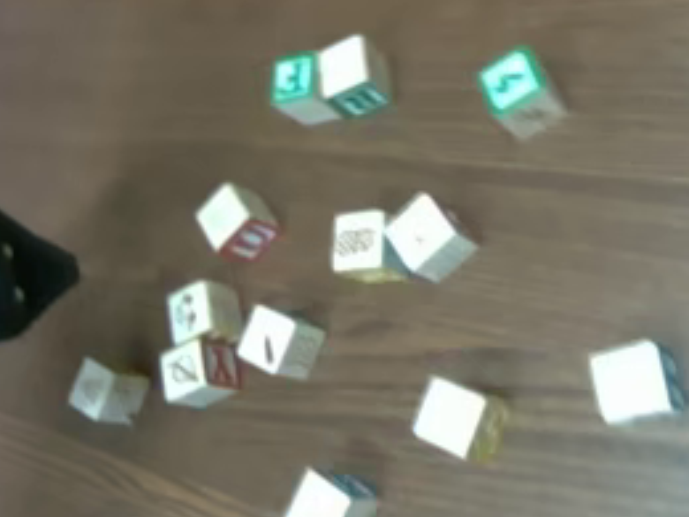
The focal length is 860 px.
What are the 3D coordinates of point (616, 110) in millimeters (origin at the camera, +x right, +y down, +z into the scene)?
(137, -75, 422)

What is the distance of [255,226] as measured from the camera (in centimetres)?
52.1

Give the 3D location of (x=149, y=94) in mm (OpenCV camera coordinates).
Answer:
(-132, -114, 642)

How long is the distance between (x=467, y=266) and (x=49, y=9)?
463 mm

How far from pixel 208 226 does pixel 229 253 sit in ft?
0.07

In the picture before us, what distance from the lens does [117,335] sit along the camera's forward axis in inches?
23.49

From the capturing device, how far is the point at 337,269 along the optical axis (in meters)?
0.46

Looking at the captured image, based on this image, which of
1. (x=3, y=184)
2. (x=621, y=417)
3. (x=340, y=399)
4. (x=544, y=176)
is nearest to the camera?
(x=621, y=417)

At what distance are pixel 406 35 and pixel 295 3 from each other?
0.322 feet

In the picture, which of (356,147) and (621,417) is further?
(356,147)

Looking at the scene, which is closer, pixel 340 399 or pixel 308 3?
pixel 340 399

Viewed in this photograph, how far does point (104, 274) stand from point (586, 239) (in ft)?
1.14

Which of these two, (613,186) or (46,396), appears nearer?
(613,186)

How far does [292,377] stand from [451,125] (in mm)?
168

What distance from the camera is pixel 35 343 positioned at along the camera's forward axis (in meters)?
0.64

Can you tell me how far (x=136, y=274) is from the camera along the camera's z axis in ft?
1.97

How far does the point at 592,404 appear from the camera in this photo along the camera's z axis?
39.0cm

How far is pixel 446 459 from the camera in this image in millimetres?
428

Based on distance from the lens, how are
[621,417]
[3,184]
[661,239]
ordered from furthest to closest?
[3,184]
[661,239]
[621,417]

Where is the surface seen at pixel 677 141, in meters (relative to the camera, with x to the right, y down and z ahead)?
(0.160, -0.057, 0.399)

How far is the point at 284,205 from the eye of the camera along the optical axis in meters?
0.54

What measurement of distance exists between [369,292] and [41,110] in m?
0.36

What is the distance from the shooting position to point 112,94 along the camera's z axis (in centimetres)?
66.8
